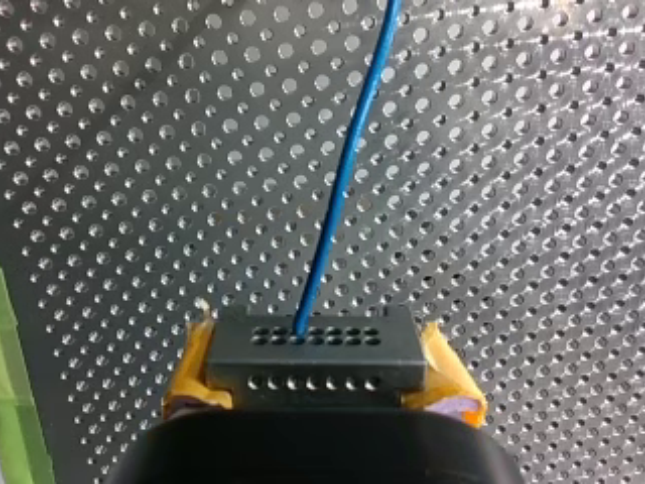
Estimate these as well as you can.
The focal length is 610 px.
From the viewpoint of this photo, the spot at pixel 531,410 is 46 cm away.
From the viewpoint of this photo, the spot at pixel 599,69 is 37 cm away.
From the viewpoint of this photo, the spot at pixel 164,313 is 43 cm away.
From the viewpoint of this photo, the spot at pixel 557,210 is 40 cm away.
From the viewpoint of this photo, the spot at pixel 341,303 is 43 cm away.
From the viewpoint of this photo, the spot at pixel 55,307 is 42 cm away.
